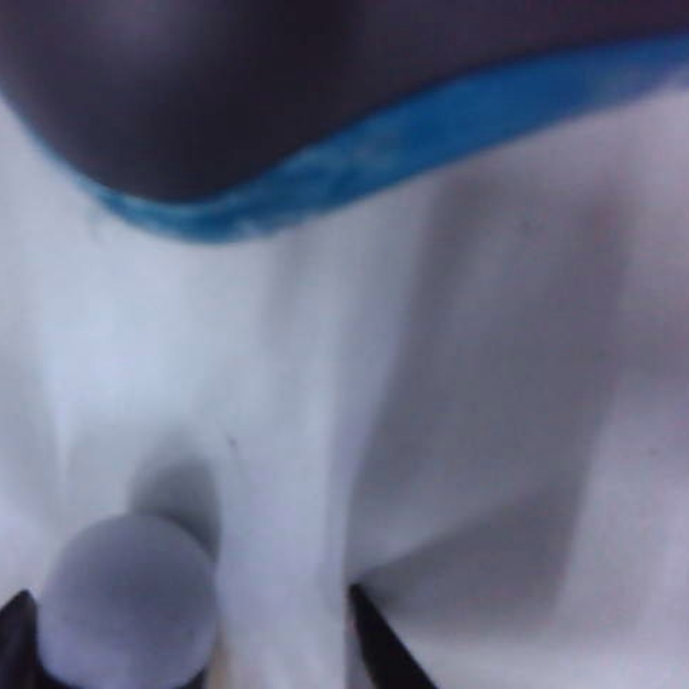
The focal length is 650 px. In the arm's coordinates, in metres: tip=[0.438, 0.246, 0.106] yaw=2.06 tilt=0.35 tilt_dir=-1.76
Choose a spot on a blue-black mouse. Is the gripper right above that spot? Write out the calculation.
Blue-black mouse: at (223, 116)
Spot straight below the gripper: (196, 596)
Gap right in the image ≈ 0.003 m
Gap up in the image ≈ 0.067 m
Image right, in the arm's axes = (cos(yaw), sin(yaw)) = (cos(2.06), sin(2.06)) = (-0.470, 0.883)
Image up, in the arm's axes = (-sin(yaw), cos(yaw)) = (-0.883, -0.470)
Move = gap right · image right + gap up · image up = 0.003 · (-0.470, 0.883) + 0.067 · (-0.883, -0.470) = (-0.061, -0.029) m
Goal = tip + move = (0.438, 0.246) + (-0.061, -0.029) = (0.377, 0.217) m
Length of the move = √((-0.061)² + (-0.029)²) = 0.068 m
Lined up (within 0.02 m)? 0.068 ≥ 0.02, so no
